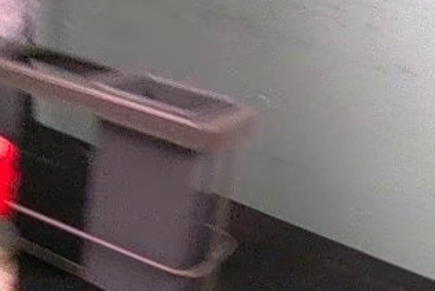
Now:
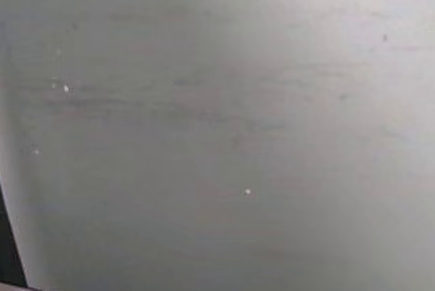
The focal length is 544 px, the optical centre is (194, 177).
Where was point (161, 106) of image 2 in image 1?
[201, 5]
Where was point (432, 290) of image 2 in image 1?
[404, 211]
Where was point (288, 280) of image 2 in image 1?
[281, 184]
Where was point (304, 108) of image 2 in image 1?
[333, 31]
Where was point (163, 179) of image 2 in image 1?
[186, 74]
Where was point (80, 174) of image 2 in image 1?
[107, 55]
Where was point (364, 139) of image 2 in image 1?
[379, 69]
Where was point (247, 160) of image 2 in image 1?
[269, 69]
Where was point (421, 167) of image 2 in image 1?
[423, 103]
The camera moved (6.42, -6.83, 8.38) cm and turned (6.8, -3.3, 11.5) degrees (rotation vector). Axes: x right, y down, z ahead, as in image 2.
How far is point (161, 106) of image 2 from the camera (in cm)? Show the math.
Same point in image 1: (201, 5)
Lens distortion: small
Without the rotation = (201, 5) rotated by (-6.8, 3.3, -11.5) degrees = (204, 72)
Shift in x = 204 - 161 = 43 px
Pixels from centre = 204 - 194 = 10 px
Depth = (focal length × move right - pixels from centre × move ahead) / shift = (544 × 6.42 - 10 × 8.38) / 43 = (3492.48 - 83.8) / 43 = 3408.68 / 43 = 79.3 cm
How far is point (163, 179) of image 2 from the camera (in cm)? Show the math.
Same point in image 1: (186, 74)
Lens distortion: small
Without the rotation = (186, 74) rotated by (-6.8, 3.3, -11.5) degrees = (203, 140)
Shift in x = 203 - 163 = 40 px
Pixels from centre = 203 - 194 = 9 px
Depth = (focal length × move right - pixels from centre × move ahead) / shift = (544 × 6.42 - 9 × 8.38) / 40 = (3492.48 - 75.42) / 40 = 3417.06 / 40 = 85.4 cm
